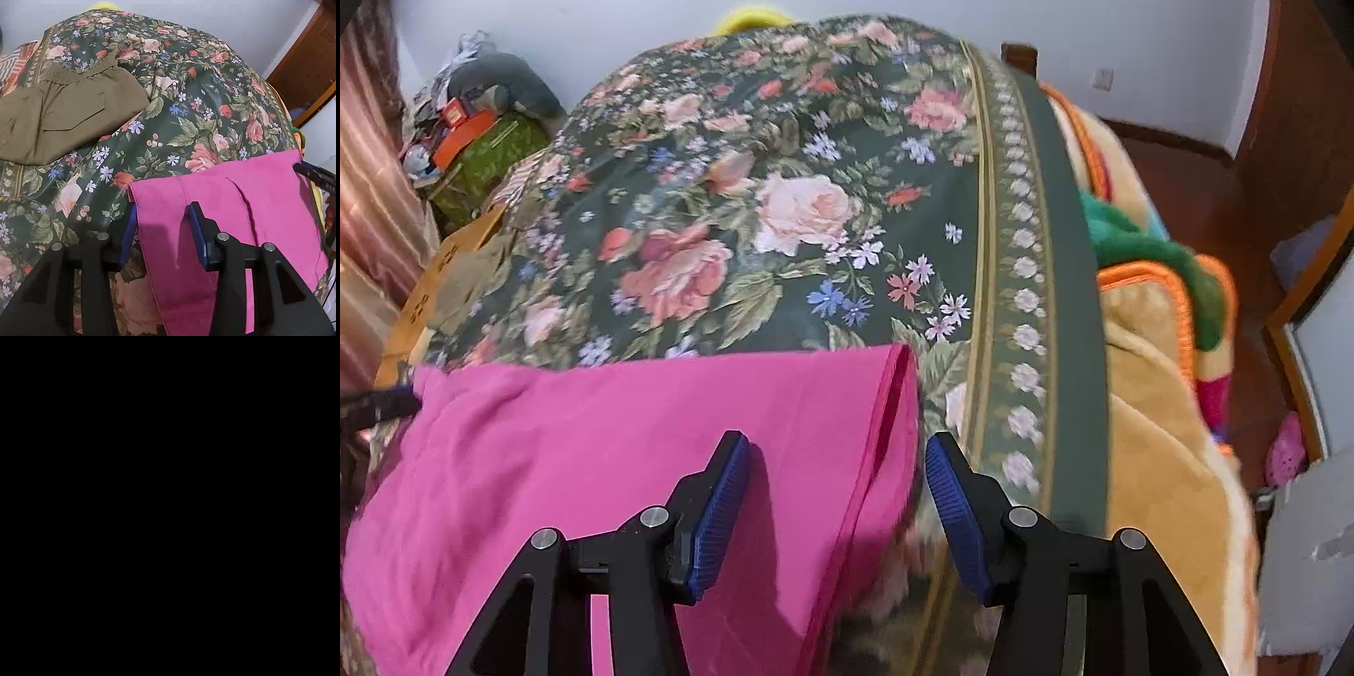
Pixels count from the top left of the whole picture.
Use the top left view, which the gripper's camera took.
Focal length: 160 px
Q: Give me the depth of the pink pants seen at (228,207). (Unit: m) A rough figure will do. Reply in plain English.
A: The pink pants seen at (228,207) sits about 0.13 m away.
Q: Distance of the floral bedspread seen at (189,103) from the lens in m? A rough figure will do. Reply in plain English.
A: Its depth is about 0.21 m.
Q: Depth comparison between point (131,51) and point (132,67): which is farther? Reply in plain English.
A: The farther one is point (131,51).
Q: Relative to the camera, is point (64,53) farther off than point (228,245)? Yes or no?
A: Yes.
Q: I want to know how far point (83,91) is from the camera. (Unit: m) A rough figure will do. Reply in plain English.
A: 0.23 m, roughly.
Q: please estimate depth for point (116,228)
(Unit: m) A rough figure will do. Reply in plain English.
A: 0.08 m or so.
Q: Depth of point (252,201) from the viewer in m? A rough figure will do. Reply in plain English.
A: I'd estimate 0.14 m.
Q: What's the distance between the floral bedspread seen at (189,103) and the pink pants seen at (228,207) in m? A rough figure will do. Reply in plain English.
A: They're about 0.15 m apart.
